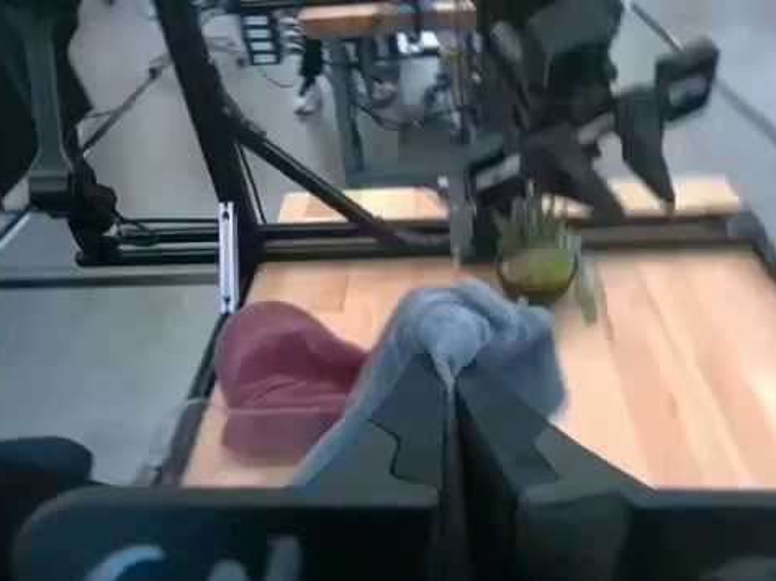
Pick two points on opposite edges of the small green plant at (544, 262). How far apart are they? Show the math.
True span ≈ 10.7 cm
Edges: (501, 273), (582, 253)
Span in the image = √((582 - 501)² + (273 - 253)²) = 83 px
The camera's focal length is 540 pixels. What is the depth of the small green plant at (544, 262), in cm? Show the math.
Depth = focal length · true span / span in the image = 540 · 10.7 / 83 = 69.6 cm
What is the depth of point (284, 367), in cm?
59.5
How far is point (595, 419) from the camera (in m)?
0.569
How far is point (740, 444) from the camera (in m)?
0.537
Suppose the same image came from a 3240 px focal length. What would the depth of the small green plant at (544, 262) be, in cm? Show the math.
Depth = focal length · true span / span in the image = 3240 · 10.7 / 83 = 417.7 cm
